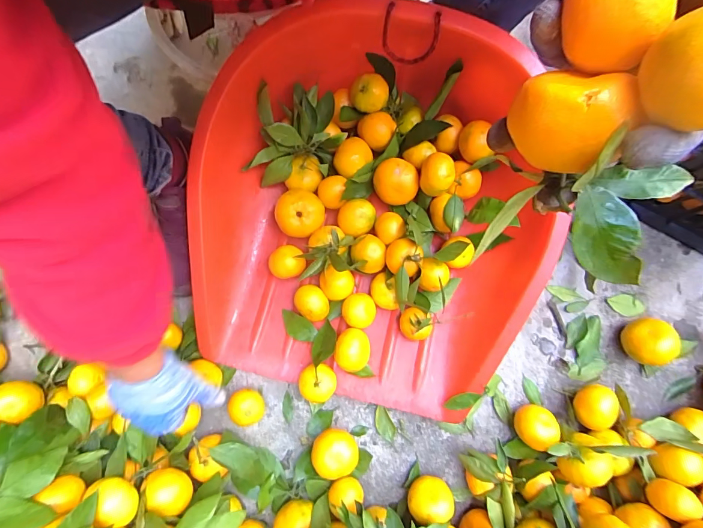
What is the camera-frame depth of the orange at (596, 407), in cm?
50.8
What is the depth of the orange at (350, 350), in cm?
51.2
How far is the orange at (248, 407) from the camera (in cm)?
51.6
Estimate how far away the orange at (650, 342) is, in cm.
52.4
